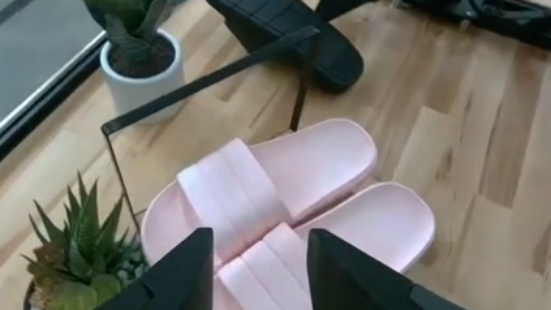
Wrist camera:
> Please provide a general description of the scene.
Pink slides rest on a light wood-patterned surface beside a thin black frame, with the dark fingers of a gripper in the foreground. Green plants are on the left, and black items lie towards the top of the view.
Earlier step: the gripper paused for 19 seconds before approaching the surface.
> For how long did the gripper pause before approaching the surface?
19 seconds.
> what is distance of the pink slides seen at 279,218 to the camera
36 centimeters.
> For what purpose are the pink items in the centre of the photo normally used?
Wearing on the feet.
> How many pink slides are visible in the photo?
There are two pink slides.
